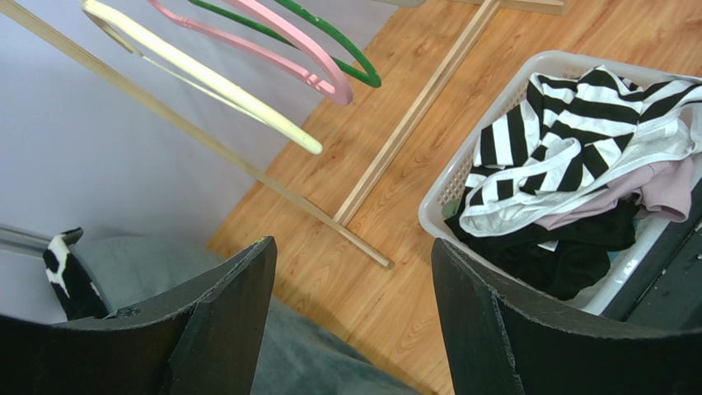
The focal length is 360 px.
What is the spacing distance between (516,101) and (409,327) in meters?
0.406

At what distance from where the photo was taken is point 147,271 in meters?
0.537

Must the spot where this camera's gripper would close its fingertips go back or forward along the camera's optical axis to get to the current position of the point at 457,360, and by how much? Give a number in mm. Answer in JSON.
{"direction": "back", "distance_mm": 40}

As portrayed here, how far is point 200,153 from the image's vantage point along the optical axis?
0.761m

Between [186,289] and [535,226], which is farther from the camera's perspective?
[535,226]

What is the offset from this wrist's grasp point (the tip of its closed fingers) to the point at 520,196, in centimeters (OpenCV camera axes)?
(20.1, -2.4, 28.5)

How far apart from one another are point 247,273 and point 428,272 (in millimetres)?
535

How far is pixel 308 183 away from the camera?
2.651 feet

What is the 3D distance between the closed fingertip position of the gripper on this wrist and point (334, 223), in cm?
52.6

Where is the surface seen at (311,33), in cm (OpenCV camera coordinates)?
(-10.2, -37.2, 78.6)

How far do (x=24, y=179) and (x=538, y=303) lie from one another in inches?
30.79

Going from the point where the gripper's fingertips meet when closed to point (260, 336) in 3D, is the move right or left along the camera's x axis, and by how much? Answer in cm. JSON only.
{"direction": "left", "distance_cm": 3.2}

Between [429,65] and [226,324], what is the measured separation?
2.601 feet

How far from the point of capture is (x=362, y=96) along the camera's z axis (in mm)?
838

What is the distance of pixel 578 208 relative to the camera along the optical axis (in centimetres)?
42.1

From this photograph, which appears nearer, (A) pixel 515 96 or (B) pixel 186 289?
(B) pixel 186 289

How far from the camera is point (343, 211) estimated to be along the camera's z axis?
0.691 metres

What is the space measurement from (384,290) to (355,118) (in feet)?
1.318

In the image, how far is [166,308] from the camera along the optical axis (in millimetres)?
75

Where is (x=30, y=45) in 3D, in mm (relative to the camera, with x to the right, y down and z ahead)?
(-474, -225, 512)

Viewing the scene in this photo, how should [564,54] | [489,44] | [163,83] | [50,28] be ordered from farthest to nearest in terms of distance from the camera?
[489,44]
[163,83]
[564,54]
[50,28]

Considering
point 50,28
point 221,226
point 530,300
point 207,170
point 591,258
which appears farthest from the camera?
point 221,226

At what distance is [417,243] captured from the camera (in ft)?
2.091

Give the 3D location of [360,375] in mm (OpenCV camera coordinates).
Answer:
(5, 246, 497)

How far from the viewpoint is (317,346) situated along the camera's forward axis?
19.94 inches

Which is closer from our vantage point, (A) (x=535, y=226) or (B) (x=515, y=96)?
(A) (x=535, y=226)

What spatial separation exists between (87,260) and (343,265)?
41.4 cm
